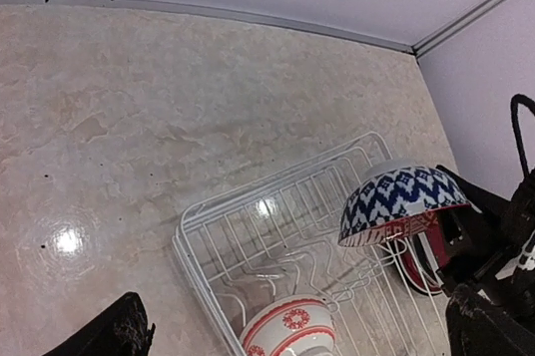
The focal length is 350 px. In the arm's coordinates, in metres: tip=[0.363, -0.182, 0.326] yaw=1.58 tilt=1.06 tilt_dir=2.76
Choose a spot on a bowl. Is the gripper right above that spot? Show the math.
Bowl: at (286, 341)
Spot straight below the gripper: (131, 301)
Offset right in the image ~ 0.130 m
Offset up in the image ~ -0.031 m
Image right, in the arm's axes = (cos(yaw), sin(yaw)) = (cos(1.58), sin(1.58)) = (-0.009, 1.000)
Image up, in the arm's axes = (-sin(yaw), cos(yaw)) = (-1.000, -0.009)
Move = offset right * image right + offset up * image up = 0.130 * (-0.009, 1.000) + (-0.031) * (-1.000, -0.009) = (0.030, 0.130) m
Target = tip + move = (0.363, -0.182) + (0.030, 0.130) = (0.393, -0.052) m
Distance to move = sqrt(0.030**2 + 0.130**2) = 0.133 m
Lined up (within 0.02 m)? 0.133 >= 0.02, so no
